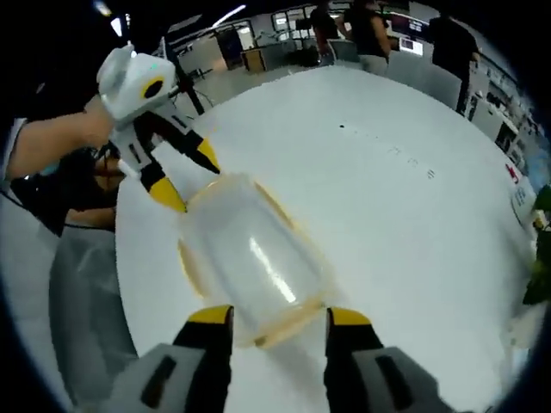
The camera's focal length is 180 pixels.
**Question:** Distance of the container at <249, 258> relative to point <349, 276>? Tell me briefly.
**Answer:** A string stretched from point <349, 276> to the container at <249, 258> would measure 12.8 cm.

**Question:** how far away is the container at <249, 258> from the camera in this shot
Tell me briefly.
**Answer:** The container at <249, 258> sits 23.1 cm from the camera.

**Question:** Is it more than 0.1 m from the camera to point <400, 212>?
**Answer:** Yes.

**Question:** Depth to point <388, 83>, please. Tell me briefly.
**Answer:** The distance from the camera to point <388, 83> is 46.9 cm.

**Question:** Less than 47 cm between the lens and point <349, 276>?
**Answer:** Yes.

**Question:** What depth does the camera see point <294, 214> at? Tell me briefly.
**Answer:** Measured from the camera, point <294, 214> is 24.9 cm away.

